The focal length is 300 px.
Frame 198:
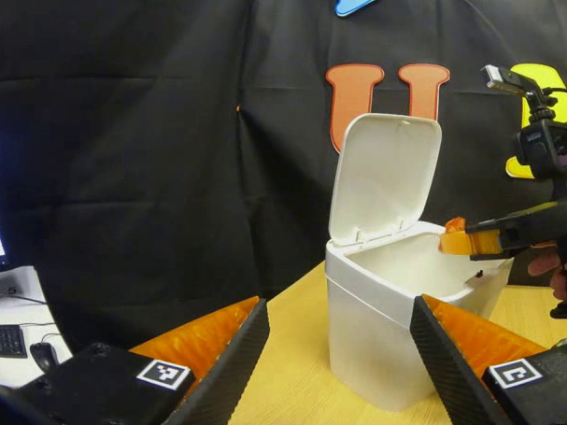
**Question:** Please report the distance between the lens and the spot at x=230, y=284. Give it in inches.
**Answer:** ~36.9 in

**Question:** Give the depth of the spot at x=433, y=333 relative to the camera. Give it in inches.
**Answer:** ~4.2 in

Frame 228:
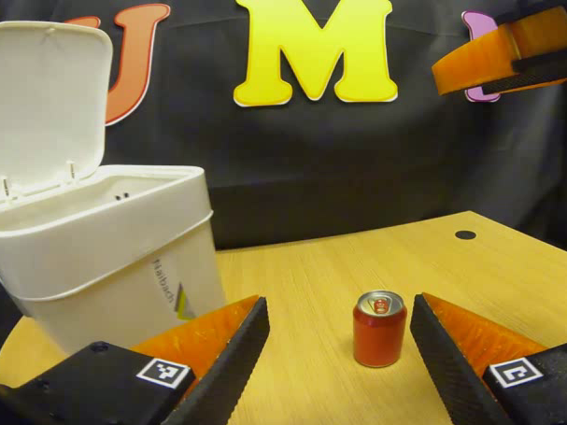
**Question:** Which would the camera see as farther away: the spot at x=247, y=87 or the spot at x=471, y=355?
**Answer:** the spot at x=247, y=87

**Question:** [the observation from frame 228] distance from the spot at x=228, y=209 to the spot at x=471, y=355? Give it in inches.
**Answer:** ~22.3 in

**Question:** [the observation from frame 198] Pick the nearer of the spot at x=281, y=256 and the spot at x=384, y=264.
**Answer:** the spot at x=384, y=264

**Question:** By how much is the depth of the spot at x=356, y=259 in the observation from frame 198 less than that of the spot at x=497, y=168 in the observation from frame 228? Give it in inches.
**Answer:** 10.6 in

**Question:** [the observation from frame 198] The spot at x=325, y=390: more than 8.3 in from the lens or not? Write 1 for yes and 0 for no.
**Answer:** 1

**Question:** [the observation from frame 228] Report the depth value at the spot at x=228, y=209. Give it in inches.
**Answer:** ~24.1 in

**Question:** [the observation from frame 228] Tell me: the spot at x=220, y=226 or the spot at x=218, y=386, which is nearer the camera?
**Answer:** the spot at x=218, y=386

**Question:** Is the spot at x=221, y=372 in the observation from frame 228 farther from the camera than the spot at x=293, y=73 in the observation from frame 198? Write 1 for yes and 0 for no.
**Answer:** 0

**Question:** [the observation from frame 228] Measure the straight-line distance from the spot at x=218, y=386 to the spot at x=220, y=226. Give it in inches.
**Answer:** ~22.1 in

